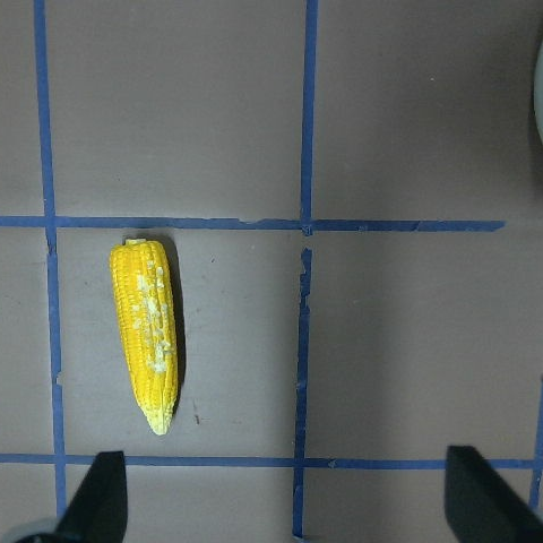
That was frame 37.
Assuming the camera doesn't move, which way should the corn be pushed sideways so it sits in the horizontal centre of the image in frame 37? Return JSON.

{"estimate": "right"}

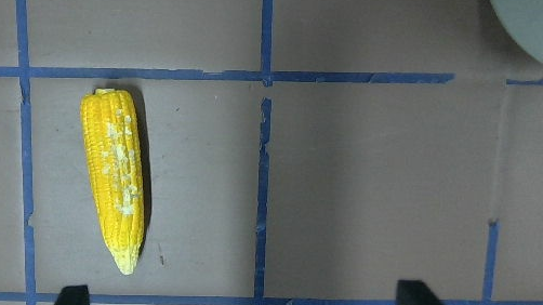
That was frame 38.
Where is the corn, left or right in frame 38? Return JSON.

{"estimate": "left"}

